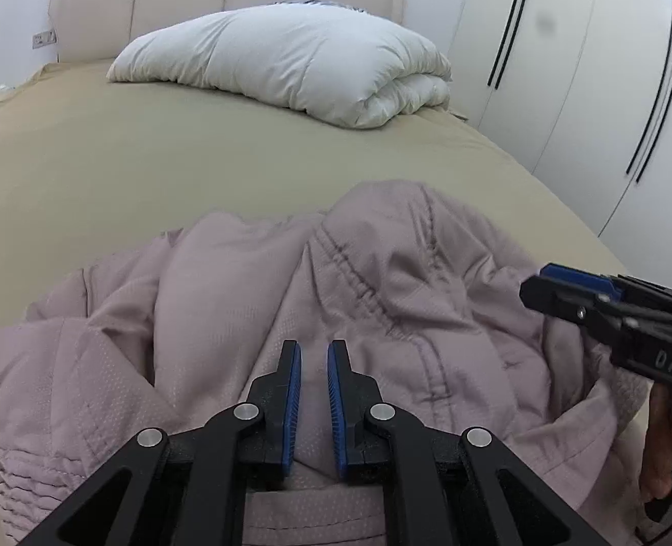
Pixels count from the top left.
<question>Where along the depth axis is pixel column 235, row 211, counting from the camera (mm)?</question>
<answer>294 millimetres</answer>
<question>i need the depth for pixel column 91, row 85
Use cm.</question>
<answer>61.8 centimetres</answer>
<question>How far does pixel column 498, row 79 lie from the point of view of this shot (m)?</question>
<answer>1.410 metres</answer>
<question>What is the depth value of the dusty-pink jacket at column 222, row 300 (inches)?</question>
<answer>5.6 inches</answer>
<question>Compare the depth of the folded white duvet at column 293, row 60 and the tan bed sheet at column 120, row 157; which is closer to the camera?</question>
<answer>The tan bed sheet</answer>
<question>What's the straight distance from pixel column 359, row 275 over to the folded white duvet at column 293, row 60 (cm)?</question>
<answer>55.1 centimetres</answer>
